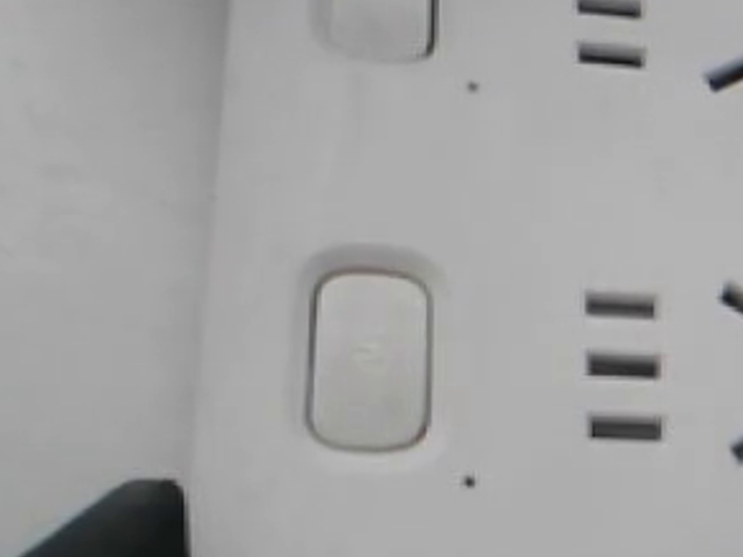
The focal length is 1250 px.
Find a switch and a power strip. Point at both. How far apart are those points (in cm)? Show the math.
Switch: pixel (368, 353), depth: about 10.7 cm
Power strip: pixel (552, 550), depth: about 10.3 cm
Gap in the image plane: about 2.2 cm
Depth gap = 10.7 - 10.3 = 0.4 cm
Total distance = sqrt(gap in the image plane^2 + depth gap^2) = sqrt(2.2^2 + 0.4^2) = 2.2 cm
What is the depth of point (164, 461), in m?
0.139
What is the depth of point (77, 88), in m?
0.153
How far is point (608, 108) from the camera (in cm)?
11.8
